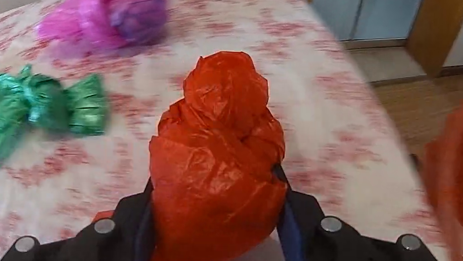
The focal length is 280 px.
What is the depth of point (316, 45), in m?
0.237
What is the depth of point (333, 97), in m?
0.192
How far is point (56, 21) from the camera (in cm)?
22.7
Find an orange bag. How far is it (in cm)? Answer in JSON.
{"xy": [216, 147], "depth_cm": 9.6}
